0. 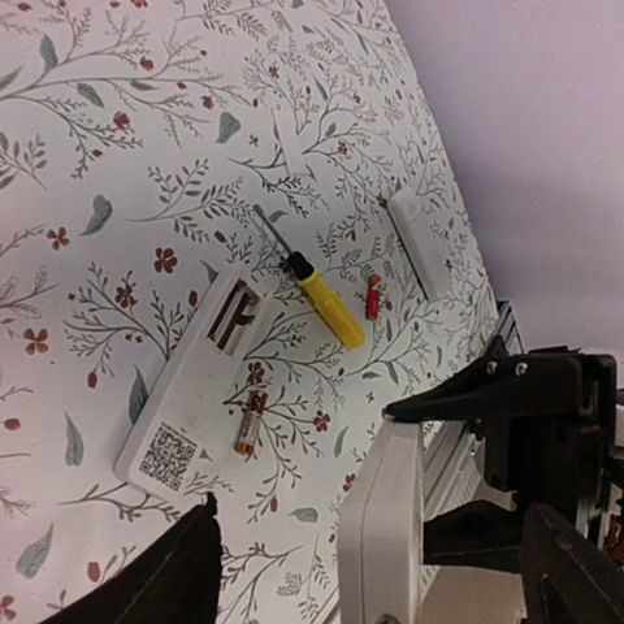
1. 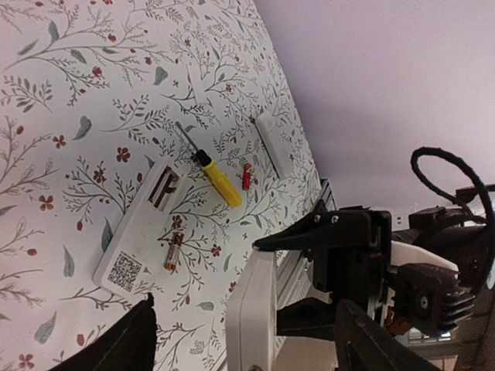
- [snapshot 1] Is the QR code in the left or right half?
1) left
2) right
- 1
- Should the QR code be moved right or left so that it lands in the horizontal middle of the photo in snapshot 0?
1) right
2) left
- 1
